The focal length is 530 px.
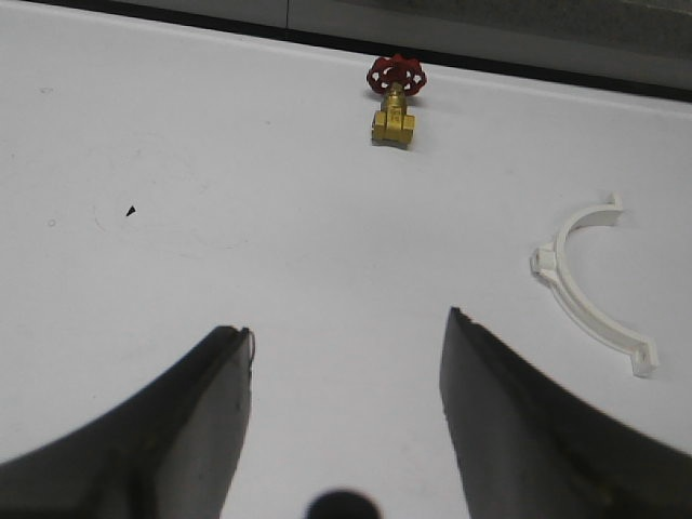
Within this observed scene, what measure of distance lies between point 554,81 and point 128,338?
1.529 ft

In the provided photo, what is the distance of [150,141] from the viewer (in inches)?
16.79

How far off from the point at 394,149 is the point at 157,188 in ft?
0.64

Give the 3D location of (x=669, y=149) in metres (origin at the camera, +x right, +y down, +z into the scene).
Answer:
(0.304, -0.081, 0.503)

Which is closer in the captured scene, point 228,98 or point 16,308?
point 16,308

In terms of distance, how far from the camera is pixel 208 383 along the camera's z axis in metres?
0.09

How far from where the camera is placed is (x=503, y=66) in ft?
1.77

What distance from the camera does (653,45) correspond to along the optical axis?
49.2cm

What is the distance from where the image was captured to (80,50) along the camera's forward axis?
1.567ft

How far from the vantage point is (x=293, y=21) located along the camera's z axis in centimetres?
52.1

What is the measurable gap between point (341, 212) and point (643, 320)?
23.5 centimetres

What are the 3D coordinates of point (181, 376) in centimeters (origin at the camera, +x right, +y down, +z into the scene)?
(-2.9, 2.5, 9.3)

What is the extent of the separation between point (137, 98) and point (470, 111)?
297mm

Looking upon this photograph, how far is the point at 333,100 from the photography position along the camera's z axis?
48.5 cm

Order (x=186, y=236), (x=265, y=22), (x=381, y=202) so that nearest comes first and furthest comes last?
(x=186, y=236) < (x=381, y=202) < (x=265, y=22)

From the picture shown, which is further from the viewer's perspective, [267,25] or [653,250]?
[267,25]

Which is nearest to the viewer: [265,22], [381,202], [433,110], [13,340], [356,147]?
[13,340]

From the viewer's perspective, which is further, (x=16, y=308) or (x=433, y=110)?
(x=433, y=110)

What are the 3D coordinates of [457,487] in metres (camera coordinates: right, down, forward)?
(0.063, 0.144, 0.305)

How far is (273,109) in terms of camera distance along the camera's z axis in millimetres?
467

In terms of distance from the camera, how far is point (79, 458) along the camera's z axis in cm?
6.7

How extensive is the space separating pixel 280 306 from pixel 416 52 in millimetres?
318

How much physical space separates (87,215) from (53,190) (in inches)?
1.36
